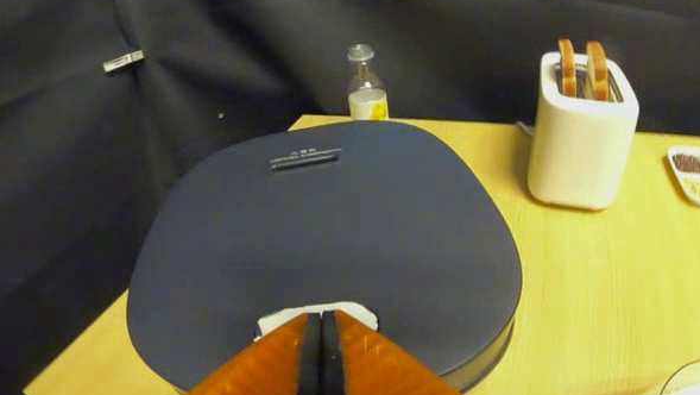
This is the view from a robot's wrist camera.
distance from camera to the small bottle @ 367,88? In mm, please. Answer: Depth: 568 millimeters.
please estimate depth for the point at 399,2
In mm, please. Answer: Close to 616 millimeters.
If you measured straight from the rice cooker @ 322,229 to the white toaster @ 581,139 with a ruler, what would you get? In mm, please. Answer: That's roughly 336 millimeters.
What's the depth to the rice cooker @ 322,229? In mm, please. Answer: 226 millimeters from the camera.
